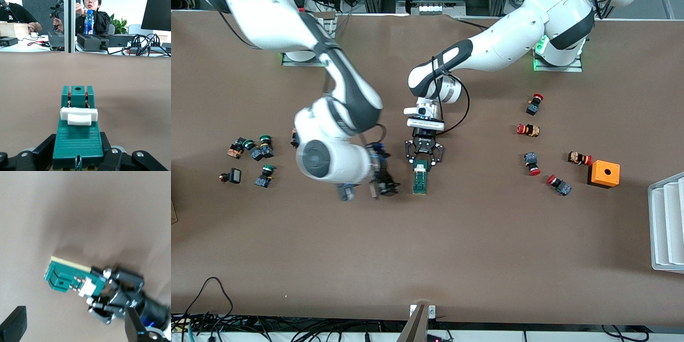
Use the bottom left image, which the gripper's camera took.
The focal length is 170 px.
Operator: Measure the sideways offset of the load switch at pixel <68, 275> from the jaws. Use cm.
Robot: 2.5 centimetres left.
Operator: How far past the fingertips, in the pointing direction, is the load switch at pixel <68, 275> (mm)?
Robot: 148 millimetres.
